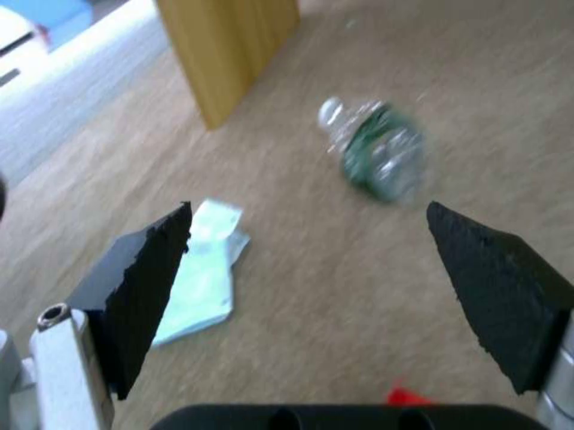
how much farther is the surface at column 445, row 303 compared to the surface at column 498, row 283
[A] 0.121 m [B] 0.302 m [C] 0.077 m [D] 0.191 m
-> [A] 0.121 m
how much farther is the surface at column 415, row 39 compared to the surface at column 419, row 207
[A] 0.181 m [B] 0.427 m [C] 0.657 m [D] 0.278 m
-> [A] 0.181 m
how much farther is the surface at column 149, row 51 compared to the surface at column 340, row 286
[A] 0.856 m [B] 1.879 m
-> [A] 0.856 m
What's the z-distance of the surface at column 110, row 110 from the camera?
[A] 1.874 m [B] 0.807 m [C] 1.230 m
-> [B] 0.807 m
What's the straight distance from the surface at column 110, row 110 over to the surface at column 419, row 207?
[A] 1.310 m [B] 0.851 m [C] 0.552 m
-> [B] 0.851 m
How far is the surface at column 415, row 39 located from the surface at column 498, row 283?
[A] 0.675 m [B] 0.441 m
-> [B] 0.441 m
